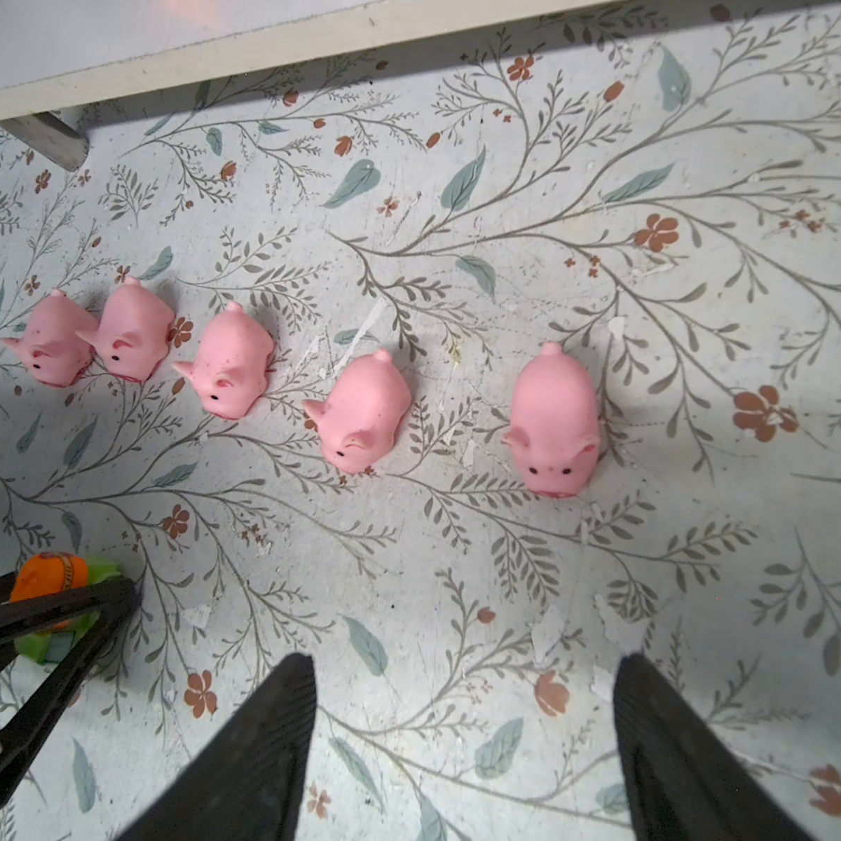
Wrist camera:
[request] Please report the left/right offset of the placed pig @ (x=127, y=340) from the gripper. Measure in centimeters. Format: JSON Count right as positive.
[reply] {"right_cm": -16.7}
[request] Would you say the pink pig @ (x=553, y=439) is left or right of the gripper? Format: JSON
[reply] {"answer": "right"}
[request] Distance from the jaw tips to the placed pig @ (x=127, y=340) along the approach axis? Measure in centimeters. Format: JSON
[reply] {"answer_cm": 16.7}
